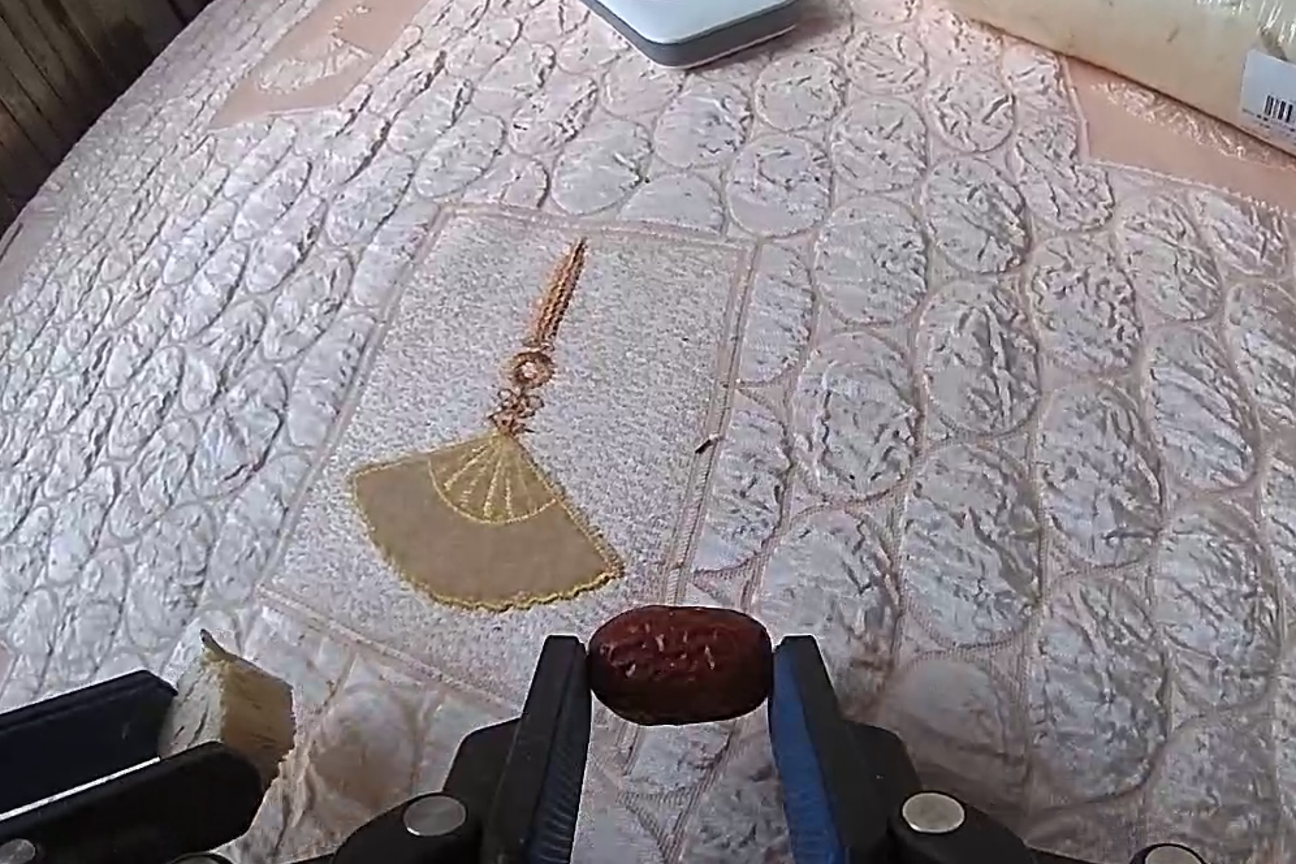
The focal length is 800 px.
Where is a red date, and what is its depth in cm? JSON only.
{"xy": [678, 682], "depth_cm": 11.7}
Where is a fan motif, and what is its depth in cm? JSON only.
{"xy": [483, 519], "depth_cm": 18.0}
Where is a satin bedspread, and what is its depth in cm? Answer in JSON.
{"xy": [1114, 474], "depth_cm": 15.2}
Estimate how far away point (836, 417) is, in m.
0.174
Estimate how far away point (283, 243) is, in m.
0.252
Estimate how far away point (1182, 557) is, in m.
0.140
